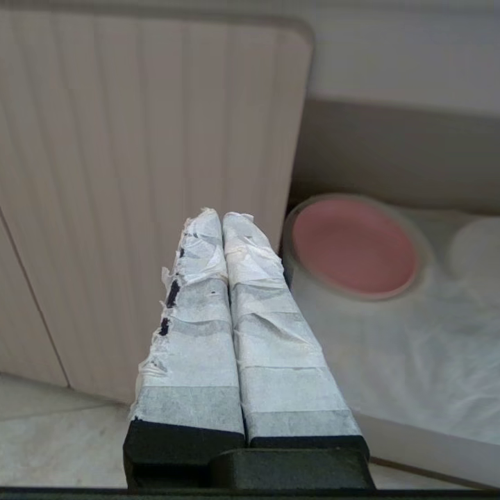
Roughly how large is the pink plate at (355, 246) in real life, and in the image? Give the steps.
Physical size: about 20.4 cm
Edge pixels: (295, 220), (417, 273)
Size in pixels = sqrt((417 - 295)^2 + (273 - 220)^2) = 133 px
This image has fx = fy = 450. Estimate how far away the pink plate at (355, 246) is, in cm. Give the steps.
Distance from the camera = focal length * physical size / size in pixels = 450 * 20.4 / 133 = 69.0 cm
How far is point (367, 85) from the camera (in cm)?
41.6
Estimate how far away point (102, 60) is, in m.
0.452
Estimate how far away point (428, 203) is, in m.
0.890
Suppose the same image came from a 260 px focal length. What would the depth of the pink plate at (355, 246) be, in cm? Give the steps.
Distance from the camera = focal length * physical size / size in pixels = 260 * 20.4 / 133 = 39.9 cm
